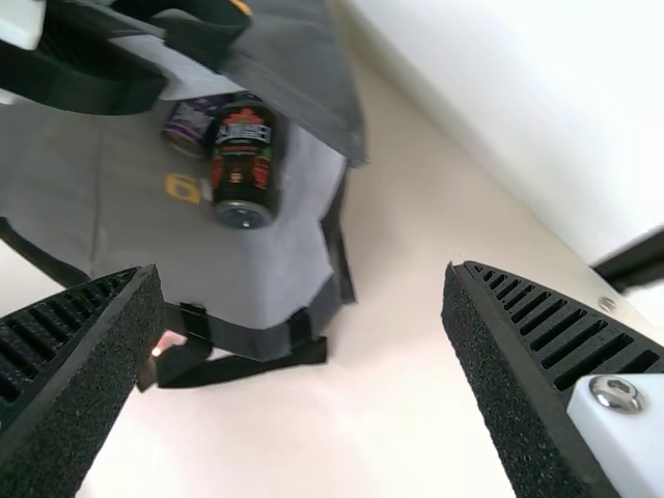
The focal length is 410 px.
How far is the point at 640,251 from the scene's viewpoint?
1.175 ft

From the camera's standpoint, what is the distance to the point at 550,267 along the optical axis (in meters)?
0.42

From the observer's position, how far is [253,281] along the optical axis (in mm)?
417

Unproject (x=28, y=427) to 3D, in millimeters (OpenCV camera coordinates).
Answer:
(-46, 27, 61)

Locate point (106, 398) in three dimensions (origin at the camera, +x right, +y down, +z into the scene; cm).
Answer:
(-4.7, 3.1, 8.4)

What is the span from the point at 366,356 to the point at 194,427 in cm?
17.8

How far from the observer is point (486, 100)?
39.3 cm

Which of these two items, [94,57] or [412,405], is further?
[412,405]

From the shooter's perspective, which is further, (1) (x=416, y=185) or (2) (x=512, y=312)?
(1) (x=416, y=185)

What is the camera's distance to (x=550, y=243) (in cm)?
43.3

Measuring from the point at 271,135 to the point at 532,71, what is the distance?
0.812 feet

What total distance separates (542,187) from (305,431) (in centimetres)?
33.3

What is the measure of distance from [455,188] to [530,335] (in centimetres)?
40.0

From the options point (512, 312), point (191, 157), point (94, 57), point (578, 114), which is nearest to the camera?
point (512, 312)

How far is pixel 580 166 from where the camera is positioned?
35.4 cm

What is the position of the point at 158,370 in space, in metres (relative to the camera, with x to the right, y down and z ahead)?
(-0.156, 0.110, 0.363)

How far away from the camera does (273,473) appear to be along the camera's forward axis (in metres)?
0.37

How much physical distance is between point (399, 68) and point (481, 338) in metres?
0.45

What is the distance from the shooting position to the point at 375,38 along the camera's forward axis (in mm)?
472

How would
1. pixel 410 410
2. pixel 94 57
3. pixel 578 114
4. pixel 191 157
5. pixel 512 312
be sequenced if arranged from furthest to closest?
pixel 191 157, pixel 410 410, pixel 578 114, pixel 94 57, pixel 512 312

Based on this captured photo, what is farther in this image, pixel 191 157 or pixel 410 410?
pixel 191 157

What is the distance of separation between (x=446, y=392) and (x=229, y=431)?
20.9cm

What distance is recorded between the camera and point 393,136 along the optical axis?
0.48 meters
